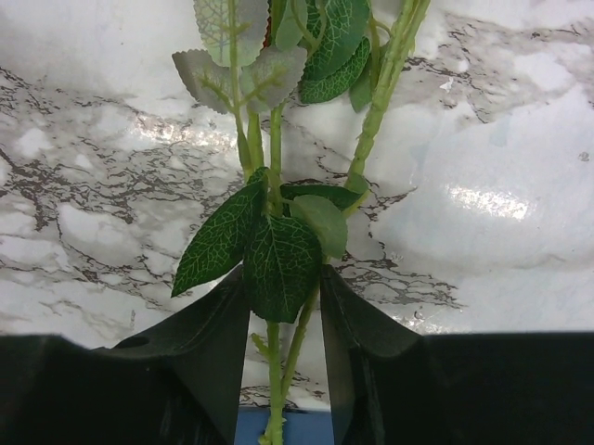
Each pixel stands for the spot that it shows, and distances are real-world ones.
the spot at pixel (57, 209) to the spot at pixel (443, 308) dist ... 0.180 metres
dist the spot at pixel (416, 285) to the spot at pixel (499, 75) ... 0.094 metres
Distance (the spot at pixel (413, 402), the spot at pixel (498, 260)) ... 0.148 metres
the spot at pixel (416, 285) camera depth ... 0.163 metres
